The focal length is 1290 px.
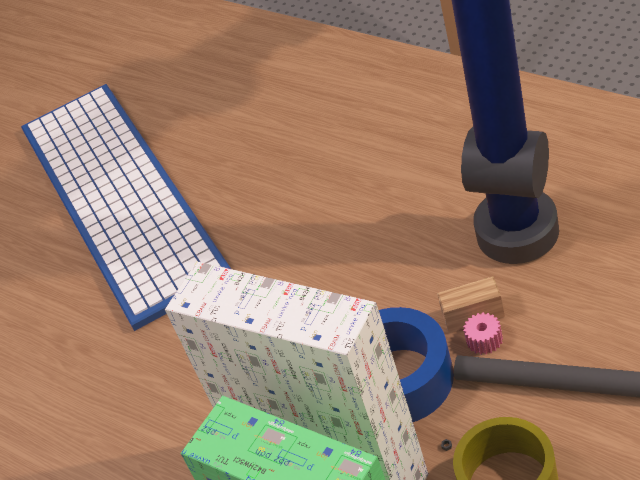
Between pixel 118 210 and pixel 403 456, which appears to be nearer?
pixel 403 456

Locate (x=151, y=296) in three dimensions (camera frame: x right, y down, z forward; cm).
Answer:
(-19.2, 6.4, 146.5)

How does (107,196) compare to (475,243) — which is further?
(107,196)

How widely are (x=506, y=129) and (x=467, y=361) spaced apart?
0.771 ft

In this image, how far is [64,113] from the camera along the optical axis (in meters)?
1.74

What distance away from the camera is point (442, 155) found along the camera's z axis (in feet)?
5.05

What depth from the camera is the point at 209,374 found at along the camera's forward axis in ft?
3.81

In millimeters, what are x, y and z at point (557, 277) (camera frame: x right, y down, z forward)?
(253, 40, 1371)

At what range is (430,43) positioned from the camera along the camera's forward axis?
125.74 inches

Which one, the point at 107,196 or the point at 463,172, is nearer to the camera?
the point at 463,172

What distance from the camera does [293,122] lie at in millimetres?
1641

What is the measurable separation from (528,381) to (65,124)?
0.77m

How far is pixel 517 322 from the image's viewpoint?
4.405 ft

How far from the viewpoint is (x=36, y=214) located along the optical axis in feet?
5.36

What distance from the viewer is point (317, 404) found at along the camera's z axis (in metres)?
1.11

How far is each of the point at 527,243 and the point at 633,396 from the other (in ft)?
0.70

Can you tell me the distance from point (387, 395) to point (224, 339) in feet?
0.49
